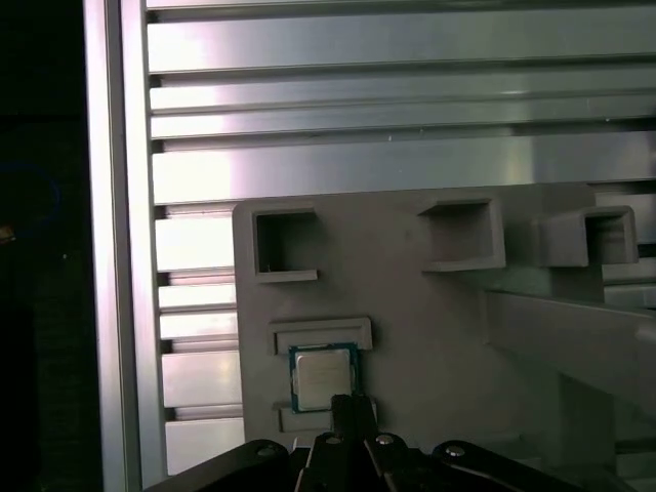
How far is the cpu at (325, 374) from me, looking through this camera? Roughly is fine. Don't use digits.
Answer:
nine inches
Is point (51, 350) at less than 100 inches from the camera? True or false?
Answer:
true
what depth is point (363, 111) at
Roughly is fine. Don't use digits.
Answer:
ten inches
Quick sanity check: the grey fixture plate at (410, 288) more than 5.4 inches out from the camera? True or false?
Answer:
true
